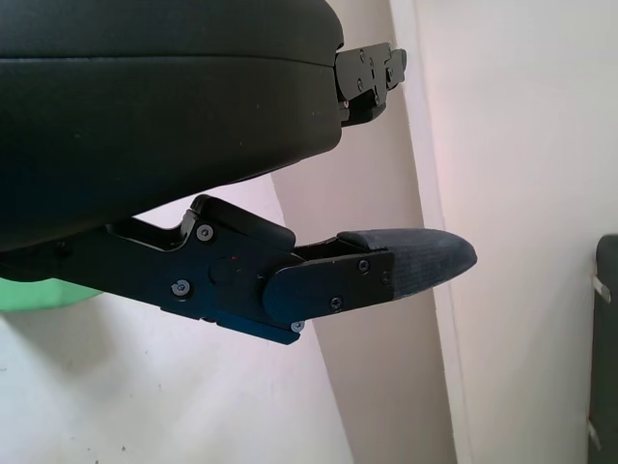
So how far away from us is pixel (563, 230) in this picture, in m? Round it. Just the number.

0.55

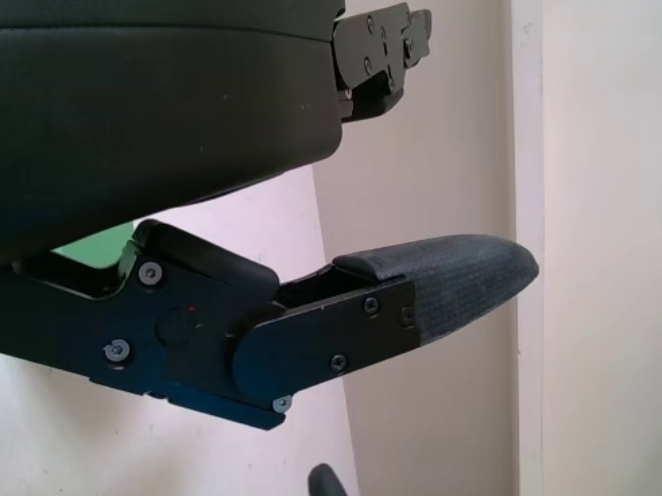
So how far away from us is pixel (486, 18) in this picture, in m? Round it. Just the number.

0.55

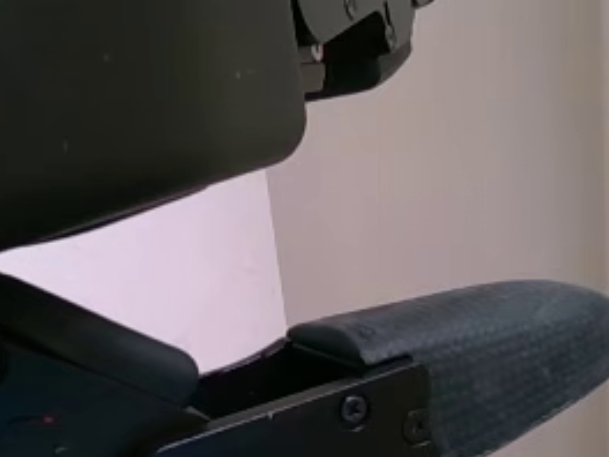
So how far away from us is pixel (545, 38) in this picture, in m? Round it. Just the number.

0.57

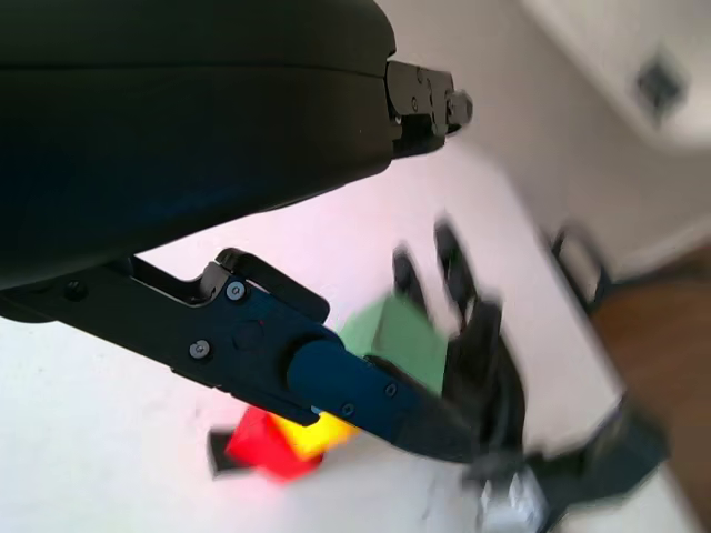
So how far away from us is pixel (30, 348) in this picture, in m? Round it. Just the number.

0.23

